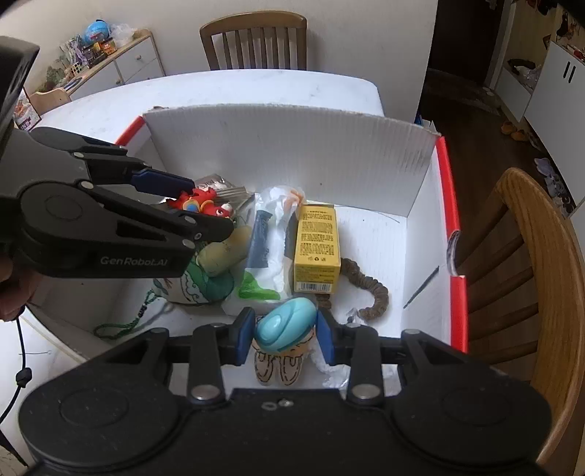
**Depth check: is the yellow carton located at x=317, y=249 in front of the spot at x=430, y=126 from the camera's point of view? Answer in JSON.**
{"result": true}

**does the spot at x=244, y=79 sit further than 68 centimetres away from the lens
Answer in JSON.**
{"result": false}

